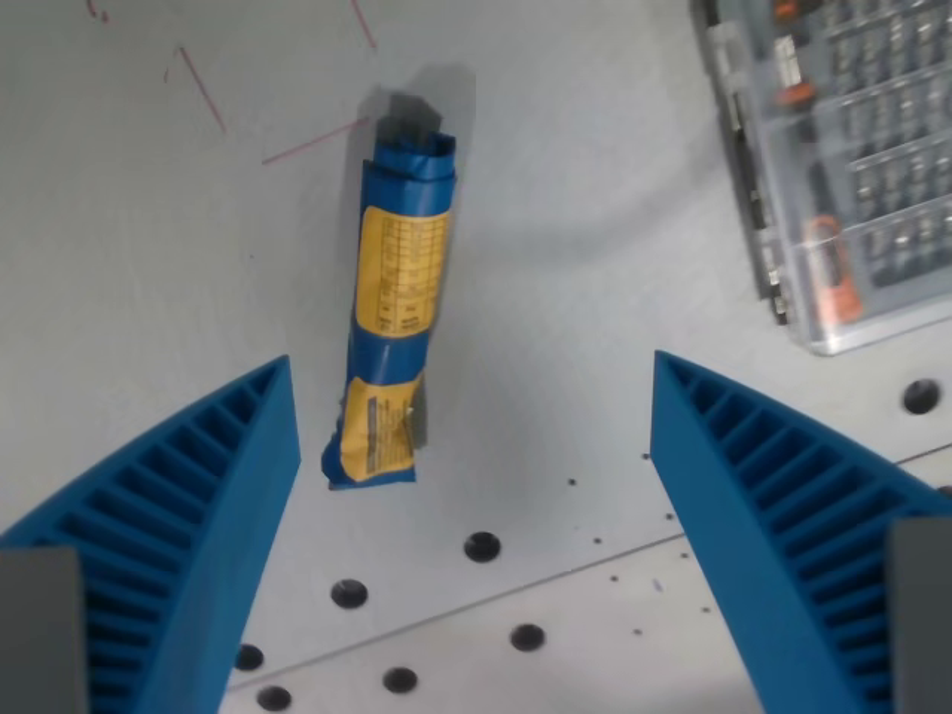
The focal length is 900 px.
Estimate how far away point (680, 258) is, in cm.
37.3
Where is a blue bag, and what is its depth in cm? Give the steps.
Position in the image: (394, 304)
Endpoints: (368, 484), (422, 101)
Span in pixels = √((422 - 368)² + (484 - 101)²) = 387 px
Actual span ≈ 15.8 cm
Distance = focal length · actual span / span in pixels = 900 · 15.8 / 387 = 36.7 cm
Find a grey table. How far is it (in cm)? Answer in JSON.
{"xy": [595, 268], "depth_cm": 37.3}
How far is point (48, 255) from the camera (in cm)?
36.3
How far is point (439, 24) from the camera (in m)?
0.330
